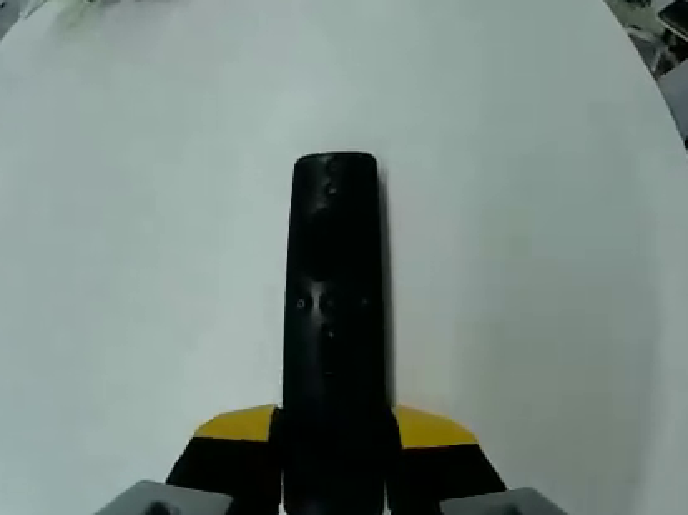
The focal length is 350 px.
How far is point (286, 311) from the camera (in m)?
0.125
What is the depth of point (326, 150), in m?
0.176
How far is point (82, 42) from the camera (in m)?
0.283
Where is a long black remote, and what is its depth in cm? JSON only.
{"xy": [336, 417], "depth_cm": 10.4}
